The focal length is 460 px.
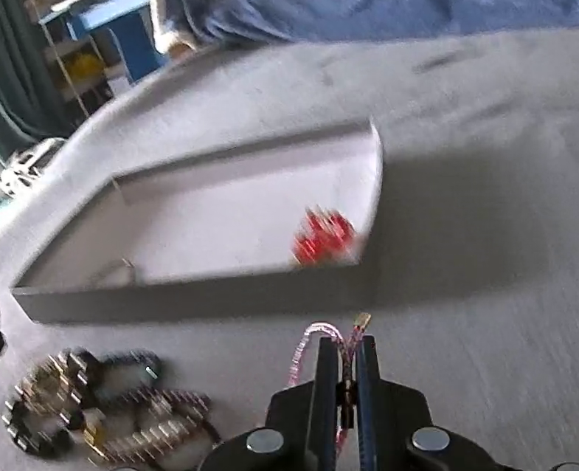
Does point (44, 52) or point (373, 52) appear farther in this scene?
point (44, 52)

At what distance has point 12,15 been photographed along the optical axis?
5.574ft

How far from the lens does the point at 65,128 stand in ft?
6.650

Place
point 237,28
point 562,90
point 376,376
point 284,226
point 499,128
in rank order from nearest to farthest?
point 376,376 < point 284,226 < point 499,128 < point 562,90 < point 237,28

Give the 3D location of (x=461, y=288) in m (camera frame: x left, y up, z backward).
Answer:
(-0.095, -0.029, -0.238)

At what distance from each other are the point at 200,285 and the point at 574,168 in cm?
28.0

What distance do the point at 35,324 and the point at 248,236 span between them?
204mm

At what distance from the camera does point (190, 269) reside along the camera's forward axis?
335 millimetres

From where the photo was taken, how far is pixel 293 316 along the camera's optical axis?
0.260m

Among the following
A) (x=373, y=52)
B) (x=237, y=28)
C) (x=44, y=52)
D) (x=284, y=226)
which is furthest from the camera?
(x=44, y=52)

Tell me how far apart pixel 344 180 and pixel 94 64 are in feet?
7.314

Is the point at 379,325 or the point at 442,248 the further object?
the point at 442,248

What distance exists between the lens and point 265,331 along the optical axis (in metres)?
0.258

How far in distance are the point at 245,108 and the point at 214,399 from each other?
19.62 inches

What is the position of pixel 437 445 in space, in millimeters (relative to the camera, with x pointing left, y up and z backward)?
(-26, -38, -72)

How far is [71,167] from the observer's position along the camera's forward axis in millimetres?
660

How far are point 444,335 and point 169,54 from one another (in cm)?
112.2

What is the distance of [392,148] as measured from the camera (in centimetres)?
41.0

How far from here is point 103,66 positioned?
7.055ft

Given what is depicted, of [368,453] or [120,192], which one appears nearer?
[368,453]

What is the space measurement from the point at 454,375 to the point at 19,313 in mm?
374

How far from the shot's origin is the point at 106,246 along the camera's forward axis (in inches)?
16.35

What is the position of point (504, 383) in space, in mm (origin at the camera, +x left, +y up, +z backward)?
(-95, -67, -179)
